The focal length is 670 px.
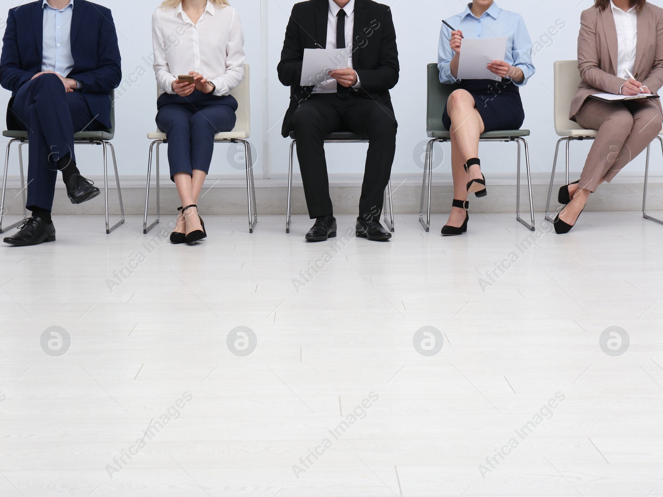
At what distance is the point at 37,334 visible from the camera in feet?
5.30

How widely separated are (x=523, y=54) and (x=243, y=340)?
2269mm

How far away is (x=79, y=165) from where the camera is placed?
13.0ft

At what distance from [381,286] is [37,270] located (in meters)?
1.21

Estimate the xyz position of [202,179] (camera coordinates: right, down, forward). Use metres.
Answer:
(-0.58, -0.31, 2.99)

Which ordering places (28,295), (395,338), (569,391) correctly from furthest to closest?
1. (28,295)
2. (395,338)
3. (569,391)

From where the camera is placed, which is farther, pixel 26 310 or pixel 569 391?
pixel 26 310

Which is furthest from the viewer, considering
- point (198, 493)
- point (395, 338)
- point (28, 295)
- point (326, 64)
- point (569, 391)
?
point (326, 64)

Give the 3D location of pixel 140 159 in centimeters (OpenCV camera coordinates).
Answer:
(-113, -53, 396)

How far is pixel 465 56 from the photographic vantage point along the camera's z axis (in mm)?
2983

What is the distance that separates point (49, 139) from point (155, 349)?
1681 mm

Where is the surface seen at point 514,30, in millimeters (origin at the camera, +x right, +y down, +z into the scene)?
(878, -1043, 3198)

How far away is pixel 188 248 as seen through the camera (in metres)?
2.79

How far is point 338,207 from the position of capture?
12.5ft

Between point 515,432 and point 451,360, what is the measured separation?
34 centimetres

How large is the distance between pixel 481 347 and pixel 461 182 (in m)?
1.72

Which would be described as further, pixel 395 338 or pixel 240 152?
pixel 240 152

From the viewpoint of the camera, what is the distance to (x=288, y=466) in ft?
3.29

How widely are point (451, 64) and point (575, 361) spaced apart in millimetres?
2082

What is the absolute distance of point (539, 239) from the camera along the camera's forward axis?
2.90 metres

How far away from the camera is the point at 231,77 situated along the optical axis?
123 inches

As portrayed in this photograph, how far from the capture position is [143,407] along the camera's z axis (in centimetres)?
120
